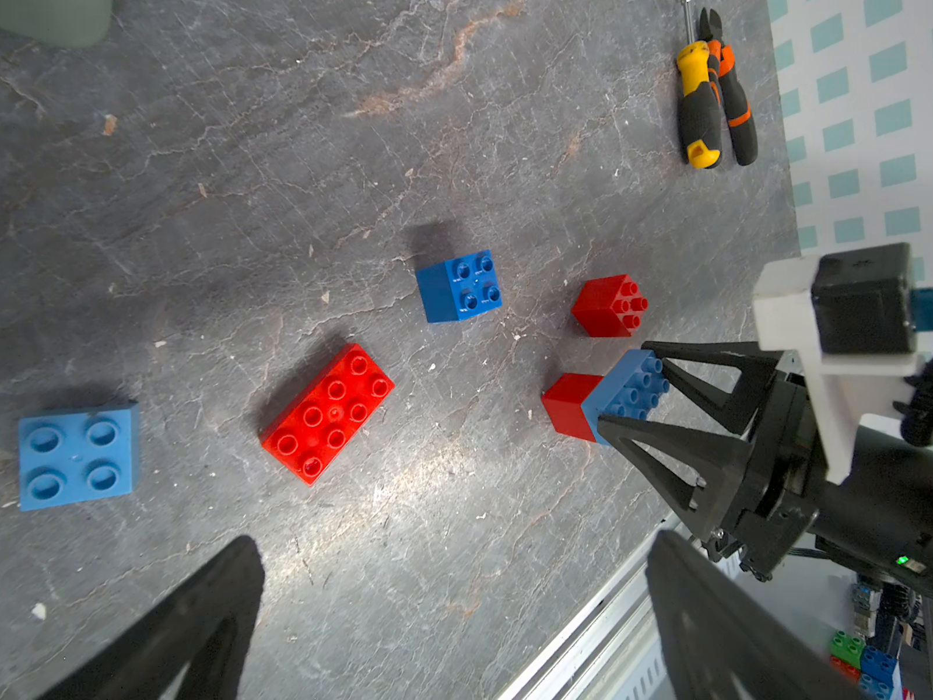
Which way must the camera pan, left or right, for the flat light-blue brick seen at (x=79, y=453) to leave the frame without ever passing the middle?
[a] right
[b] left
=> a
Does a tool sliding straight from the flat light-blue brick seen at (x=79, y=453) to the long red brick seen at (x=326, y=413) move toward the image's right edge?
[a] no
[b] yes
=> b
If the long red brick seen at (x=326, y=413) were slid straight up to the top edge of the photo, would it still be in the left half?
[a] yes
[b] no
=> a
